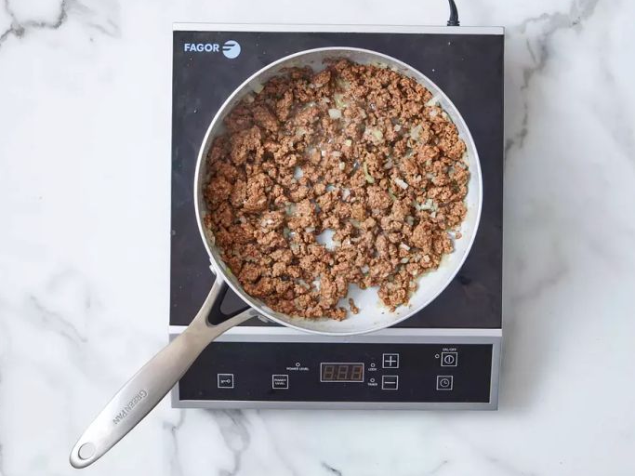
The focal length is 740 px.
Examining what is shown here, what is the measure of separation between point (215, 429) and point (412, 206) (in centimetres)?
44

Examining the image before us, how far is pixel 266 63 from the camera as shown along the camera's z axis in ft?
3.10

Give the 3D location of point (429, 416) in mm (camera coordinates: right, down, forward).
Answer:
(161, 257, 1064)

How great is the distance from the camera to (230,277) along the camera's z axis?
877 mm

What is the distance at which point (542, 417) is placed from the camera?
1.07 metres

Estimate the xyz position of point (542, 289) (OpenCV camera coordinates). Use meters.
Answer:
(0.32, 0.07, 1.05)

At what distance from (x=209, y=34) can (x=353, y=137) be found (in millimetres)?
230

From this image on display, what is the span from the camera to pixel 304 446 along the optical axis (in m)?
1.07

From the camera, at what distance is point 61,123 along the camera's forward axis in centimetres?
104

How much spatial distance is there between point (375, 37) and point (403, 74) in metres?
0.07

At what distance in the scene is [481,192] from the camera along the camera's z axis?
85 centimetres

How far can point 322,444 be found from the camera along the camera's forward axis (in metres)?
1.06

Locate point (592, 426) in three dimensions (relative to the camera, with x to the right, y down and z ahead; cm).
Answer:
(40, 27, 107)

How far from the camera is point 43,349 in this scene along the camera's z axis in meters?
1.06

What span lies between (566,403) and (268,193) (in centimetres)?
54

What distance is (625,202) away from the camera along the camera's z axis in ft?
3.45

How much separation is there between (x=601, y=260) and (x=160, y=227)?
63 cm

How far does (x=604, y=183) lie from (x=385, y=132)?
1.16 ft
